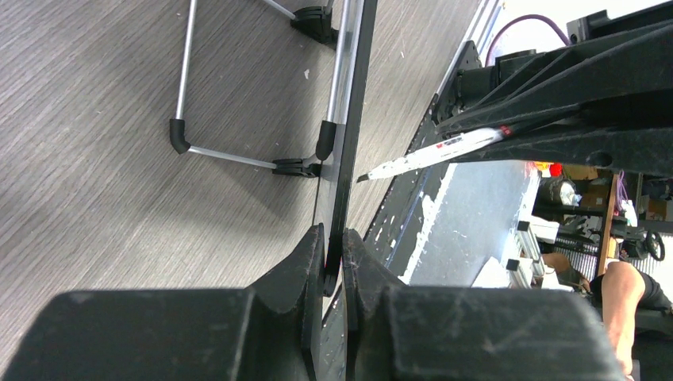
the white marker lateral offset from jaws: Right 7.6 cm.
